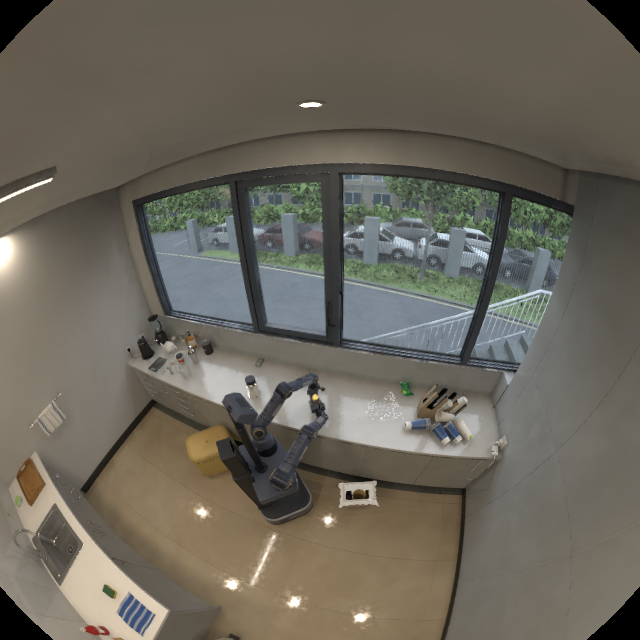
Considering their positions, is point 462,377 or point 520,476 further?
point 462,377

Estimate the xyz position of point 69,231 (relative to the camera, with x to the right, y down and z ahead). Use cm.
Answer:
(-241.8, -85.4, 144.1)

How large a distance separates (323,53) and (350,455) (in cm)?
225.3

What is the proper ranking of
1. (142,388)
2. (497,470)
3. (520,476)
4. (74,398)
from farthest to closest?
(142,388)
(74,398)
(497,470)
(520,476)

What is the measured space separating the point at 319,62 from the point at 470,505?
286.2 cm

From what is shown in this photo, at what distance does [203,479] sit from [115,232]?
2.82m

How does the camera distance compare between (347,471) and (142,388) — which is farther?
(142,388)

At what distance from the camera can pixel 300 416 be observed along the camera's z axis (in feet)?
6.16

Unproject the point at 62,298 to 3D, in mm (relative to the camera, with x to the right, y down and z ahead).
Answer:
(-2492, -208, 1503)

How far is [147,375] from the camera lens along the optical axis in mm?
2384

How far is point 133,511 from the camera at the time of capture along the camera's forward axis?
155.5cm

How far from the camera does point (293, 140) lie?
1287 millimetres

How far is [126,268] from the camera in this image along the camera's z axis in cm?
225.0

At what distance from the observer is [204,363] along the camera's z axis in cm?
241.2

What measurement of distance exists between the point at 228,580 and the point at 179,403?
1918 mm

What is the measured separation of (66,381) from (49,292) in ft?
3.00

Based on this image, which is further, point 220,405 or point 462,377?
point 220,405

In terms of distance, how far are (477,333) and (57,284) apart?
12.186 ft

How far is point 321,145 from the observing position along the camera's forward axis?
4.156 ft

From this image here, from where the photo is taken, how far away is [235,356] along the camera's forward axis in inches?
98.53

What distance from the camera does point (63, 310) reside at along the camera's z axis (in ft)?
5.01

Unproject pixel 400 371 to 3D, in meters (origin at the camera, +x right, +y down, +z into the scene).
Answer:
(0.683, 0.437, 2.025)

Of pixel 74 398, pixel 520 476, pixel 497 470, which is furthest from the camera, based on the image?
pixel 74 398
